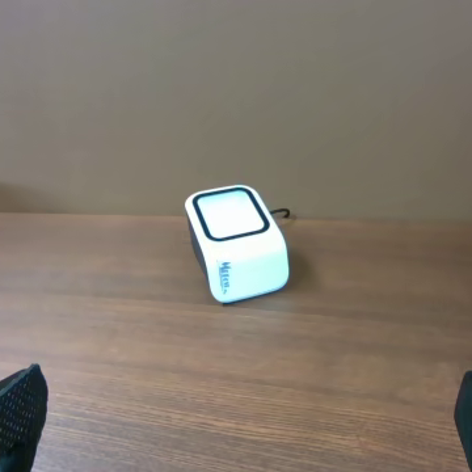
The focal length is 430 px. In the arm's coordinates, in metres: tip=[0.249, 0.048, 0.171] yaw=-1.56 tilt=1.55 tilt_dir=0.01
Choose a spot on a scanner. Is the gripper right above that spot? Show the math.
Scanner: at (236, 243)
Going straight down, the gripper lands: below the picture
Gap right in the picture: about -0.023 m
Gap up in the picture: about 0.328 m
Picture right, in the arm's axes = (cos(yaw), sin(yaw)) = (cos(-1.56), sin(-1.56)) = (0.011, -1.000)
Picture up, in the arm's axes = (-sin(yaw), cos(yaw)) = (1.000, 0.011)
Move = gap right * picture right + gap up * picture up = -0.023 * (0.011, -1.000) + 0.328 * (1.000, 0.011) = (0.328, 0.027) m
New position = tip + move = (0.249, 0.048) + (0.328, 0.027) = (0.577, 0.075) m
Distance to move = sqrt(0.328^2 + 0.027^2) = 0.329 m
Lined up (within 0.02 m)? 0.329 >= 0.02, so no
